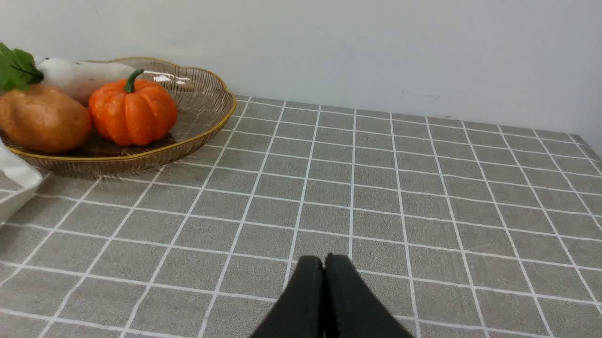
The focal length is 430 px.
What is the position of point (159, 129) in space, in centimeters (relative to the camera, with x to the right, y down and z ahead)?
(-16.2, -5.1, 46.0)

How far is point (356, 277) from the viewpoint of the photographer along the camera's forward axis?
0.100m

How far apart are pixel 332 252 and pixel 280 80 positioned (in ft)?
1.049

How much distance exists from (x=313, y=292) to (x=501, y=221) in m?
0.372

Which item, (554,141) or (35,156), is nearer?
(35,156)

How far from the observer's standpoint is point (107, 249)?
0.333m

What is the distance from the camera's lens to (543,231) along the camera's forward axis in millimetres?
408

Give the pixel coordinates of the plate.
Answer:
(207,117)

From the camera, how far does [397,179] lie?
46.1 cm

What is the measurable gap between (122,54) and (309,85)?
264 mm

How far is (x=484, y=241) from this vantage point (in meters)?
0.388

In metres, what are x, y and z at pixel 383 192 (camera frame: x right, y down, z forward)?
(0.075, 0.016, 0.437)

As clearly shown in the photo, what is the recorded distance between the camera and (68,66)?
46.4cm

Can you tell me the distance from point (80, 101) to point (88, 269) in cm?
23.2

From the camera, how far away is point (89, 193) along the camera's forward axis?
15.28 inches

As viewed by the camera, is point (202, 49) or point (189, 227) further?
point (202, 49)

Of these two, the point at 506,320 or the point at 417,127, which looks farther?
the point at 417,127

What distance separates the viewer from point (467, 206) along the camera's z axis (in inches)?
16.99
